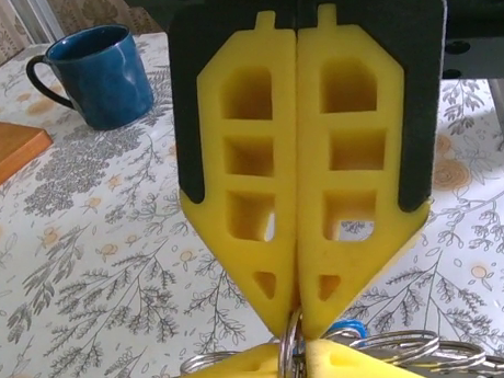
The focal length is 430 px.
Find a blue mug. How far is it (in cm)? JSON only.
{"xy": [98, 67], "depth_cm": 41.8}
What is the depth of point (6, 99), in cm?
58.2
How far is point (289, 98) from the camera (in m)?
0.080
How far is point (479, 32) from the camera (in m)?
0.108
